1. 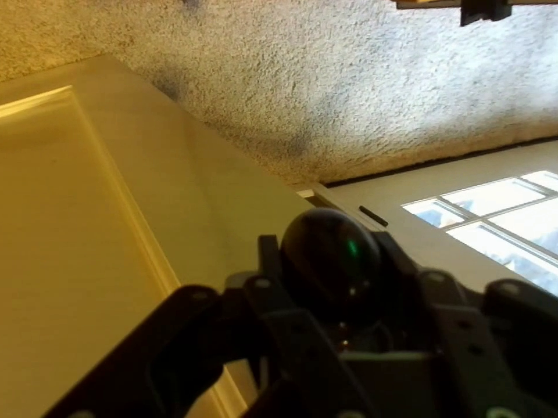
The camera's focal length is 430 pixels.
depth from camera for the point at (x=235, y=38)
104.1 centimeters
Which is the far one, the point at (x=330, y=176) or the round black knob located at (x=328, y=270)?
the point at (x=330, y=176)
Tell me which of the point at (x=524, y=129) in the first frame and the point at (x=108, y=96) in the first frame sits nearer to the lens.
the point at (x=108, y=96) in the first frame
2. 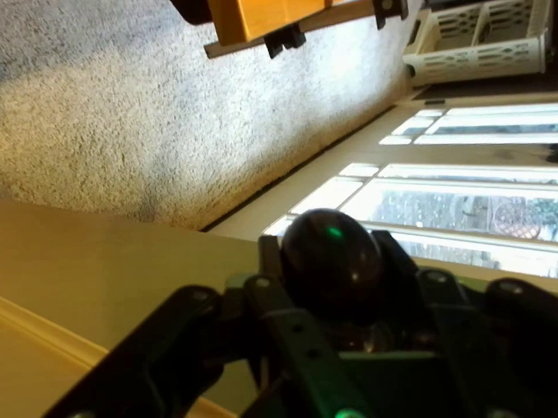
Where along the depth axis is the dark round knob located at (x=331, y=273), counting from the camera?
13.8 centimeters
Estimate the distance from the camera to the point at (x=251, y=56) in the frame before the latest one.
108.0 centimeters
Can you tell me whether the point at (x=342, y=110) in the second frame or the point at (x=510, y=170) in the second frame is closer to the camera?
the point at (x=510, y=170) in the second frame
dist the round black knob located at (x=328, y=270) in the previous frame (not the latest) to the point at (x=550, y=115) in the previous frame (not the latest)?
188.9 centimeters
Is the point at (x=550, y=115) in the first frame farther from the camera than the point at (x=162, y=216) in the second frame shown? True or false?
true
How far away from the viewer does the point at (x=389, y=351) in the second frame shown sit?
13.7 centimeters
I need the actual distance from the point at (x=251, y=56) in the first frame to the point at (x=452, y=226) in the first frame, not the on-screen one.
68.7 centimeters
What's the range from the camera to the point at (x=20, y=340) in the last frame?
27.6 centimeters
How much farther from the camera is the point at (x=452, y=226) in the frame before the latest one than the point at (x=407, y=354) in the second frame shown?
106.2 centimeters
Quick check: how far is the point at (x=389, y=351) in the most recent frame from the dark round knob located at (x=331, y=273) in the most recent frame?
3.0 centimeters
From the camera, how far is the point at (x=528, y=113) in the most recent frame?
194.1 centimeters
